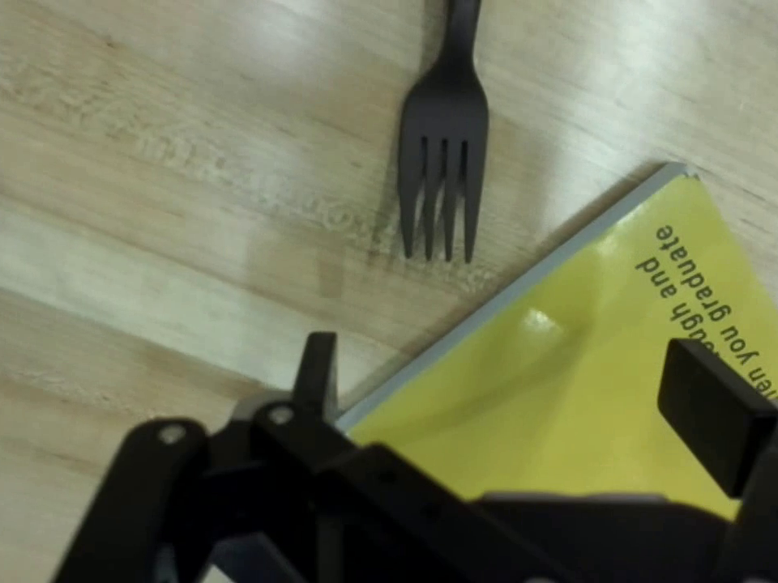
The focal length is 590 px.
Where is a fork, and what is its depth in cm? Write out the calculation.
Position in the image: (444, 112)
Edge pixels: (398, 127), (487, 132)
Apparent span = √((487 − 398)² + (132 − 127)²) = 89 px
Actual span ≈ 2.6 cm
Depth = focal length × actual span / apparent span = 590 × 2.6 / 89 = 17.2 cm
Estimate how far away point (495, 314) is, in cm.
17.9
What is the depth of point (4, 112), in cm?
16.0
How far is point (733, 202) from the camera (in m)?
0.189
